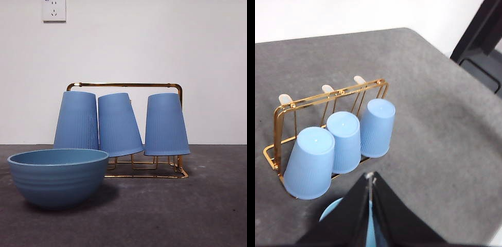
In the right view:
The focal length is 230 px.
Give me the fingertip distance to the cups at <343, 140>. 274 millimetres
